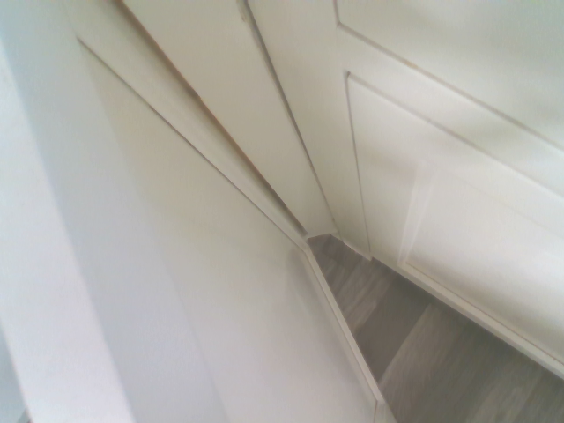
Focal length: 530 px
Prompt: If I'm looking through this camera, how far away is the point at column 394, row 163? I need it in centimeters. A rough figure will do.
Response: The depth is 34 cm.

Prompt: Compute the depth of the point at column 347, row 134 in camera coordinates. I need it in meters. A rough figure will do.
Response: The point at column 347, row 134 sits about 0.35 m away.

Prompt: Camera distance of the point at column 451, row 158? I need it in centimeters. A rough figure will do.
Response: The depth is 27 cm.

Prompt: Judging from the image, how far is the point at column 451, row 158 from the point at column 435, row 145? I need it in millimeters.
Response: Approximately 11 mm.

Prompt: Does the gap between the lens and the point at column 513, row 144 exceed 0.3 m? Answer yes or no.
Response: no

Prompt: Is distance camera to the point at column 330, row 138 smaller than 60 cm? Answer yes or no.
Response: yes

